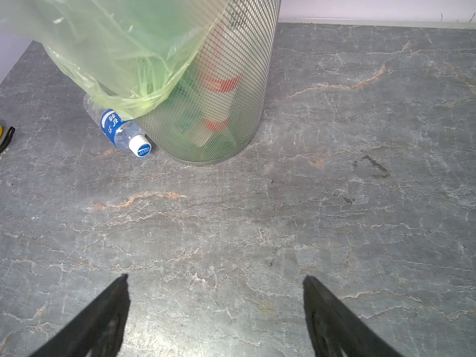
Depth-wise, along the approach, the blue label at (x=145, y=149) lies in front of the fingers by 26.9 centimeters.
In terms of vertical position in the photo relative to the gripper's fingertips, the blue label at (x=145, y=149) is further up.
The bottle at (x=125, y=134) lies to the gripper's left.
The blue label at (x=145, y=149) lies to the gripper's left.
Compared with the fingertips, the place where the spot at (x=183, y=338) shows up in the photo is lower.
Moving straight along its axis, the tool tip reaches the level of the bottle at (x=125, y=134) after 27.3 centimeters.
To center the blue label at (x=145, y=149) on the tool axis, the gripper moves 12.6 centimeters left and 3.1 centimeters down.
